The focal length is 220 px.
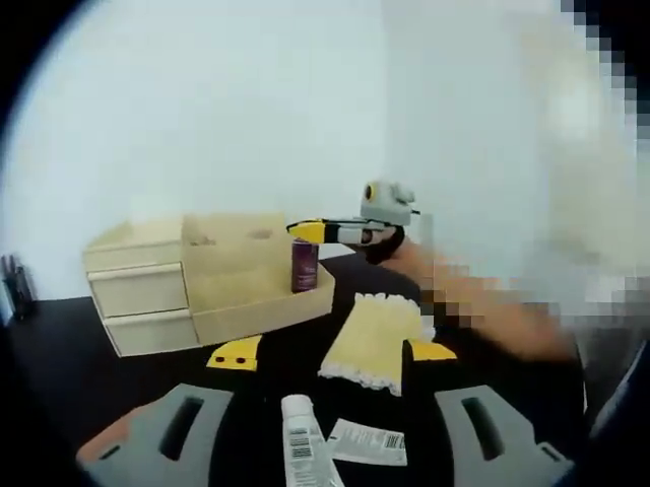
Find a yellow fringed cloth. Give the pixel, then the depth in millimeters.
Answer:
(374, 340), 255 millimeters

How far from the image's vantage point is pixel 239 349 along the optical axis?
0.086 metres

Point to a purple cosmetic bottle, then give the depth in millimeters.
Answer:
[303,267], 317 millimeters

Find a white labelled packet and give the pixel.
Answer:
[368,443]

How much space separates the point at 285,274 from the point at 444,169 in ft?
1.625

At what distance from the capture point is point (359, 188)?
0.637 m

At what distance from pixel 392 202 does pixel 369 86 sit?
0.530 metres

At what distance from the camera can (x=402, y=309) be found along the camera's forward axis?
0.318 m

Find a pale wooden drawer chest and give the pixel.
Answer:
(142, 289)

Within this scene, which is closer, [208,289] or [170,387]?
[170,387]

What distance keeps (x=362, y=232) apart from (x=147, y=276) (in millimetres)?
274

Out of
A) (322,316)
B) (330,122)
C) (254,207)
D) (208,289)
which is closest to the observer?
(208,289)

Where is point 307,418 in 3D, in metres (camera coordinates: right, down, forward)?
(-0.018, 0.143, 0.134)

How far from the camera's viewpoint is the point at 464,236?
1.631 ft

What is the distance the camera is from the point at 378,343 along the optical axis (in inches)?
9.79

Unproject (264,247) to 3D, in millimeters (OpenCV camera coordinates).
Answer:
(-119, 6, 384)

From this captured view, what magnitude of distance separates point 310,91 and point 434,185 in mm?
427

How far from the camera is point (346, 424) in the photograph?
145 mm

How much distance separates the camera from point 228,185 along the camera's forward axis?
15.84 inches

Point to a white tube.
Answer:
[303, 446]

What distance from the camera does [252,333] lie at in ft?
0.867
